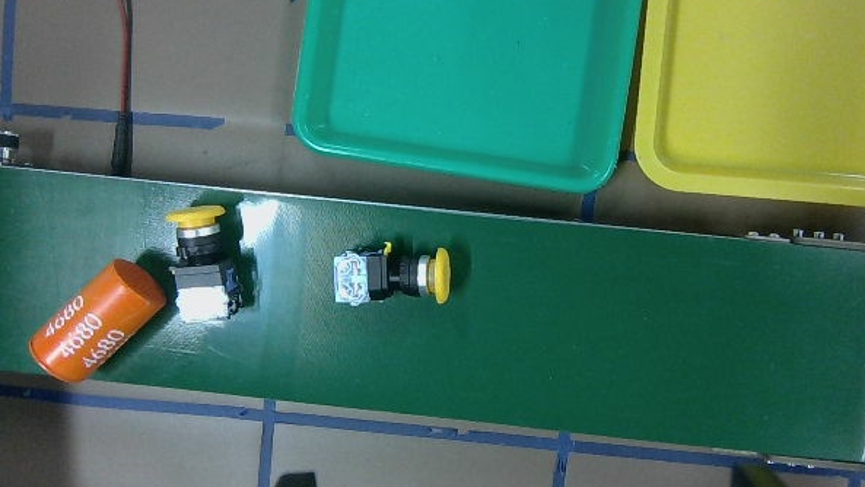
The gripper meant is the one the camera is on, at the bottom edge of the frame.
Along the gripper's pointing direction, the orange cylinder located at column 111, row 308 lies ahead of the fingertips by 30.3cm.
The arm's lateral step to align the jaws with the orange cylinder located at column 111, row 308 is 25.9cm to the left.
